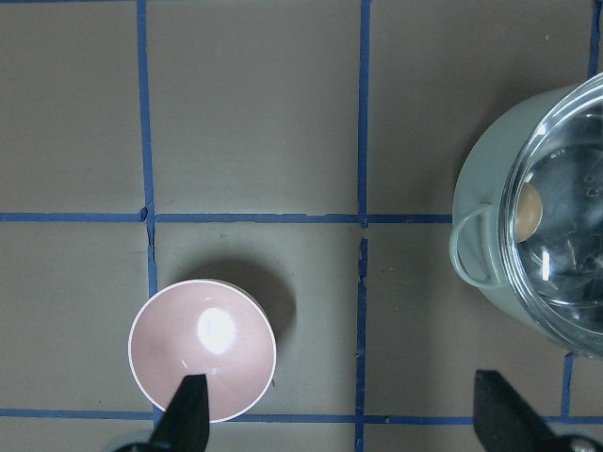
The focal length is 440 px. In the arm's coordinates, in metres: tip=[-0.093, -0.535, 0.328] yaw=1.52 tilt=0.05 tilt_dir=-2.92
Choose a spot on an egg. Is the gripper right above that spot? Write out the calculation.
Egg: at (529, 216)
Going straight down, the gripper lands at: (321, 257)
Offset right in the picture ~ 0.194 m
Offset up in the picture ~ 0.046 m
Picture right, in the arm's axes = (cos(yaw), sin(yaw)) = (cos(1.52), sin(1.52)) = (0.051, 0.999)
Picture up, in the arm's axes = (-sin(yaw), cos(yaw)) = (-0.999, 0.051)
Move = offset right * picture right + offset up * picture up = 0.194 * (0.051, 0.999) + 0.046 * (-0.999, 0.051) = (-0.036, 0.196) m
Goal = tip + move = (-0.093, -0.535) + (-0.036, 0.196) = (-0.129, -0.339) m
Distance to move = sqrt((-0.036)**2 + 0.196**2) = 0.199 m
Lined up (within 0.02 m)? 0.199 >= 0.02, so no
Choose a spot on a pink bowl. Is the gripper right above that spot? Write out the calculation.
Pink bowl: at (205, 327)
Going straight down, the gripper lands at: (321, 257)
Offset right in the picture ~ -0.133 m
Offset up in the picture ~ -0.077 m
Picture right, in the arm's axes = (cos(yaw), sin(yaw)) = (cos(1.52), sin(1.52)) = (0.051, 0.999)
Picture up, in the arm's axes = (-sin(yaw), cos(yaw)) = (-0.999, 0.051)
Move = offset right * picture right + offset up * picture up = -0.133 * (0.051, 0.999) + (-0.077) * (-0.999, 0.051) = (0.070, -0.137) m
Goal = tip + move = (-0.093, -0.535) + (0.070, -0.137) = (-0.023, -0.672) m
Distance to move = sqrt(0.070**2 + (-0.137)**2) = 0.154 m
Lined up (within 0.02 m)? 0.154 >= 0.02, so no
